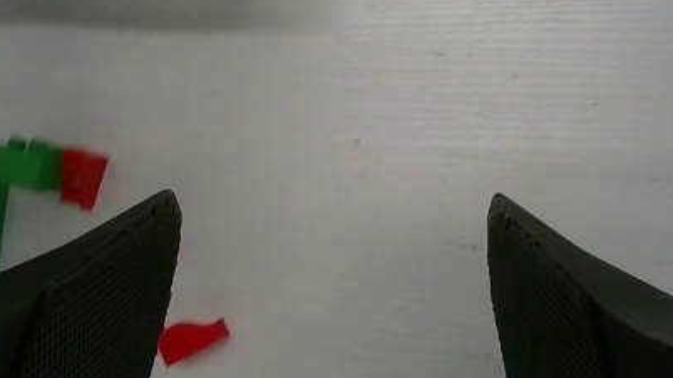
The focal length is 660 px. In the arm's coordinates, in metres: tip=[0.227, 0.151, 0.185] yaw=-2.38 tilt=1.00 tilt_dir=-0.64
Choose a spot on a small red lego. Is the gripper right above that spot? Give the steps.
Small red lego: pixel (81, 166)
Spot straight below the gripper: (436, 203)
Error right in the image ≈ -0.189 m
Error up in the image ≈ 0.017 m
Image right, in the arm's axes = (cos(yaw), sin(yaw)) = (cos(-2.38), sin(-2.38)) = (-0.724, -0.690)
Image up, in the arm's axes = (-sin(yaw), cos(yaw)) = (0.690, -0.724)
Move = error right × image right + error up × image up = -0.189 × (-0.724, -0.690) + 0.017 × (0.690, -0.724) = (0.149, 0.118) m
Target = tip + move = (0.227, 0.151) + (0.149, 0.118) = (0.376, 0.269) m
Distance to move = √(0.149² + 0.118²) = 0.190 m
Lined up (within 0.02 m)? 0.190 ≥ 0.02, so no
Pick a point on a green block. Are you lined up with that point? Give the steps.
Green block: pixel (29, 166)
Spot straight below the gripper: (436, 203)
Error right in the image ≈ -0.208 m
Error up in the image ≈ 0.016 m
Image right, in the arm's axes = (cos(yaw), sin(yaw)) = (cos(-2.38), sin(-2.38)) = (-0.724, -0.690)
Image up, in the arm's axes = (-sin(yaw), cos(yaw)) = (0.690, -0.724)
Move = error right × image right + error up × image up = -0.208 × (-0.724, -0.690) + 0.016 × (0.690, -0.724) = (0.162, 0.132) m
Target = tip + move = (0.227, 0.151) + (0.162, 0.132) = (0.389, 0.283) m
Distance to move = √(0.162² + 0.132²) = 0.209 m
Lined up (within 0.02 m)? 0.209 ≥ 0.02, so no
